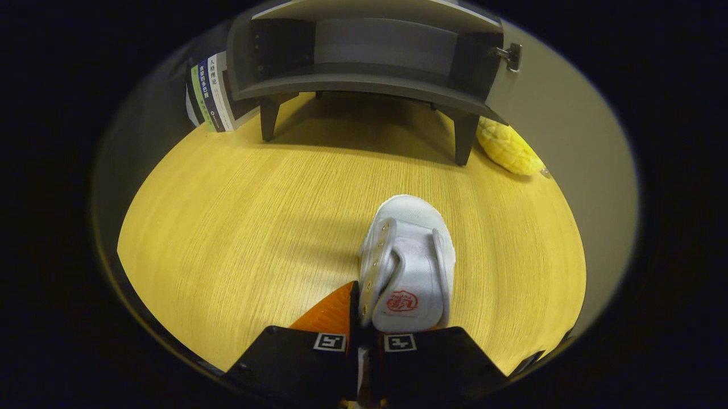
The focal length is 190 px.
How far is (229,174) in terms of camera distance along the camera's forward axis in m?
0.236

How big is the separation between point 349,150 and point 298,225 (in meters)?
0.154

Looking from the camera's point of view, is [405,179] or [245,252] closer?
[245,252]

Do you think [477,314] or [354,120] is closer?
[477,314]

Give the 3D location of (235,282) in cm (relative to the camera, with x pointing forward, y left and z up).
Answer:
(15.3, 14.8, -8.9)

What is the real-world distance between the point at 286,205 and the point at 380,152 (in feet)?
0.539

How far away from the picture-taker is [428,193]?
9.10 inches

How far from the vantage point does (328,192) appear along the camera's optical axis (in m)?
0.224

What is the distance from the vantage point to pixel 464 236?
200 mm

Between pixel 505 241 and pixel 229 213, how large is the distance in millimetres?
366

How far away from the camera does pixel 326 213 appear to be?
20.8 cm

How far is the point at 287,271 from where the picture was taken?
167 mm

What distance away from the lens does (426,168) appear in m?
0.258

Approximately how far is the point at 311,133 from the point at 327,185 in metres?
0.152

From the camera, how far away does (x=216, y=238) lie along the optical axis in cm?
17.6

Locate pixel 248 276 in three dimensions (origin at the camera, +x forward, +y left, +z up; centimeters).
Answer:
(15.9, 13.0, -8.0)

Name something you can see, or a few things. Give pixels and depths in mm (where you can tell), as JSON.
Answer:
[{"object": "door", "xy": [561, 154]}, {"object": "wooden table", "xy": [239, 227], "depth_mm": 188}, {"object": "yellow toy fruit", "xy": [507, 148]}]

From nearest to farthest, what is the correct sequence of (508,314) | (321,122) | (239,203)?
(508,314)
(239,203)
(321,122)
